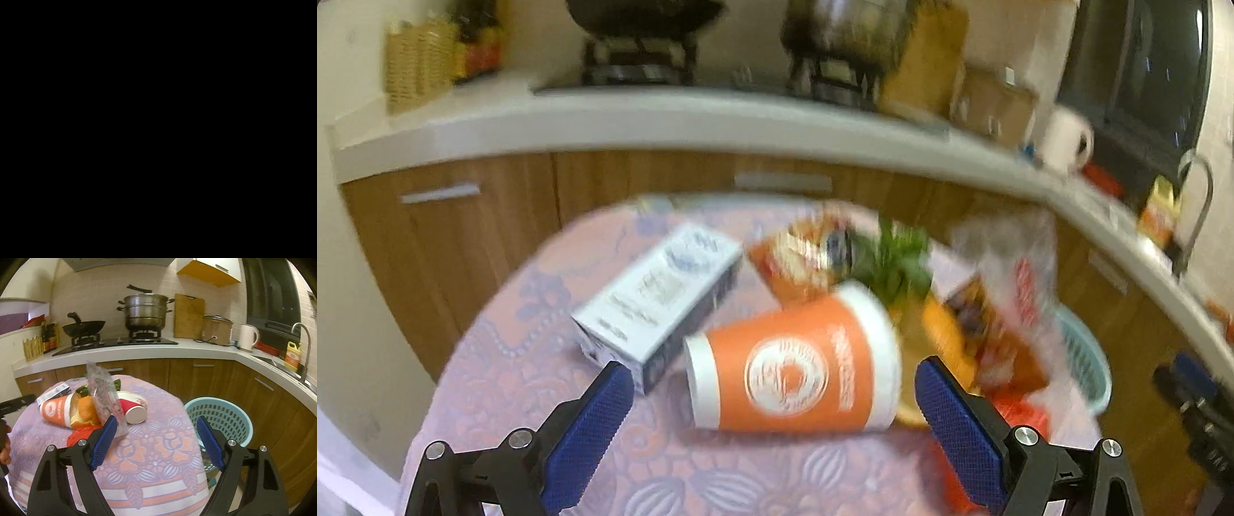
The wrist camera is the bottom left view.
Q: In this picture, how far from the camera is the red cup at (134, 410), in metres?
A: Maybe 0.259 metres.
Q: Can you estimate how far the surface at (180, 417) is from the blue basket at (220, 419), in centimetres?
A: About 29.8 centimetres apart.
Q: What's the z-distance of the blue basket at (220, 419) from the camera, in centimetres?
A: It's 48.9 centimetres away.
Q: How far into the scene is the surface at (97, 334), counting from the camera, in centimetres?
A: About 70.4 centimetres.
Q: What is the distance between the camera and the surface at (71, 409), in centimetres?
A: 23.8 centimetres, roughly.
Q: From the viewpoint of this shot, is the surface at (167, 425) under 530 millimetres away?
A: yes
